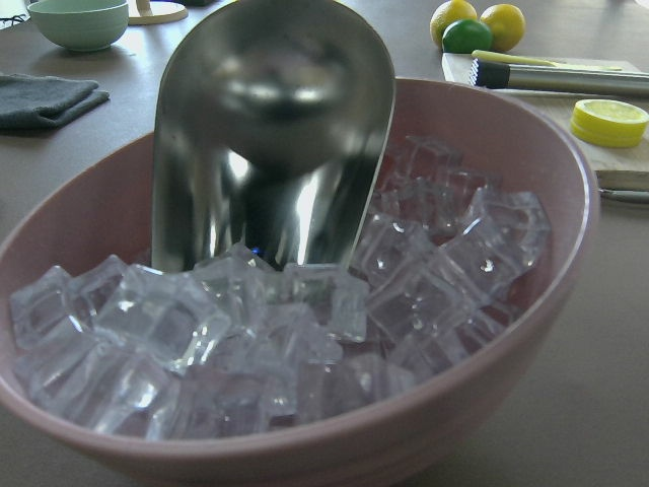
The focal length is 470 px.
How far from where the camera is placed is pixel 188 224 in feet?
0.616

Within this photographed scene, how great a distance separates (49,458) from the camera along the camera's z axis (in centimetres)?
19.0

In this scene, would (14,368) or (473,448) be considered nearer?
(14,368)

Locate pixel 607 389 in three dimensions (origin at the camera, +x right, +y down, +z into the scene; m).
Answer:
(0.133, 0.067, 0.221)

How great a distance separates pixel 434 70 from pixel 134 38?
1.535 feet

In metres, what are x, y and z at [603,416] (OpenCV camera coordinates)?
(0.124, 0.076, 0.209)

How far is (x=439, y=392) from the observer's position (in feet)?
0.322

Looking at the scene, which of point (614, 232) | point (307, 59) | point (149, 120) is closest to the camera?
point (307, 59)

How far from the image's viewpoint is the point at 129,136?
0.442m

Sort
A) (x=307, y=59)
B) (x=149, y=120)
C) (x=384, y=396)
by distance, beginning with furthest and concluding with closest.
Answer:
(x=149, y=120), (x=307, y=59), (x=384, y=396)

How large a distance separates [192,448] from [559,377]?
19.2 centimetres

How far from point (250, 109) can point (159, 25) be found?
0.746 m

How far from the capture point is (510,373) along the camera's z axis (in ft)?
0.403

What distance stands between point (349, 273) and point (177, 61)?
0.351 ft

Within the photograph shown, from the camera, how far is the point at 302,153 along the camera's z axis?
0.604 feet

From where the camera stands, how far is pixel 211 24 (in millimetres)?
184

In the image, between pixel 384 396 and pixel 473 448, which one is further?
pixel 473 448

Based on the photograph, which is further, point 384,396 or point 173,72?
point 173,72

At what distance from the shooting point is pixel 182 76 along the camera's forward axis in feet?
0.607

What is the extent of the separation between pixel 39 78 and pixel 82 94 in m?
0.082

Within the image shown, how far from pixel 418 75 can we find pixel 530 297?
50.1cm

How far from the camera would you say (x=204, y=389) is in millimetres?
132

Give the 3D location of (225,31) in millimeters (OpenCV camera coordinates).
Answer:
(-39, -84, 184)
